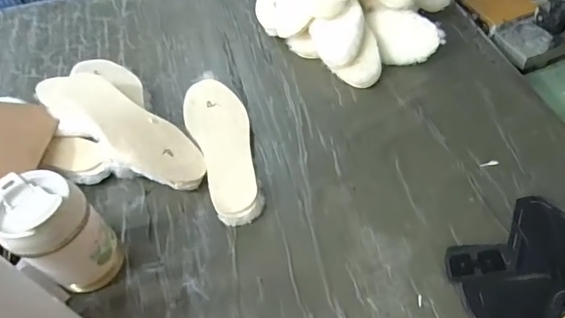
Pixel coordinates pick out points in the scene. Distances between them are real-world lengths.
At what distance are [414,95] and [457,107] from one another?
0.234ft

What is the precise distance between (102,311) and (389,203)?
1.235 feet

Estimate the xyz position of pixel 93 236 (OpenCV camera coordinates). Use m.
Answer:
(-0.207, 0.085, 0.540)

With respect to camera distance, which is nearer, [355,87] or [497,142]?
[497,142]

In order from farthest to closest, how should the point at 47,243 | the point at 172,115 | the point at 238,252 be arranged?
the point at 172,115 → the point at 238,252 → the point at 47,243

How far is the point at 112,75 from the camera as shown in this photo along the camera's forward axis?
751mm

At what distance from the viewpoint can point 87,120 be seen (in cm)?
66.5

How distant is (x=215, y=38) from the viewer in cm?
84.6

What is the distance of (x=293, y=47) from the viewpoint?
78.5cm

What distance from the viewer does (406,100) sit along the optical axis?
69.7 centimetres

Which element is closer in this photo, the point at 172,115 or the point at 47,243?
the point at 47,243

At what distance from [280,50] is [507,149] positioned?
42.3 centimetres

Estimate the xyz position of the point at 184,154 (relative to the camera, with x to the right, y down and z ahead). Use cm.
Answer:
(-13.5, -0.7, 66.0)

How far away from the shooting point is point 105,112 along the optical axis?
2.145 ft

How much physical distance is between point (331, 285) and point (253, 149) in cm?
23.8

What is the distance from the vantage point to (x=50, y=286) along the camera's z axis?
56.6 centimetres

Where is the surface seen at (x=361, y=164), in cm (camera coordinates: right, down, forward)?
(11.7, 0.7, 64.3)

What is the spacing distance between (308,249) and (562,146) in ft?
1.294

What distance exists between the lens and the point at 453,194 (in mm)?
593

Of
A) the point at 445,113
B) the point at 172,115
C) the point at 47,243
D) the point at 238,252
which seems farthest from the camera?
the point at 172,115

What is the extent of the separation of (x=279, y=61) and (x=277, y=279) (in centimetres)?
39.0

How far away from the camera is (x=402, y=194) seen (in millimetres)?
609

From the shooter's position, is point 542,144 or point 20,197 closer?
point 20,197
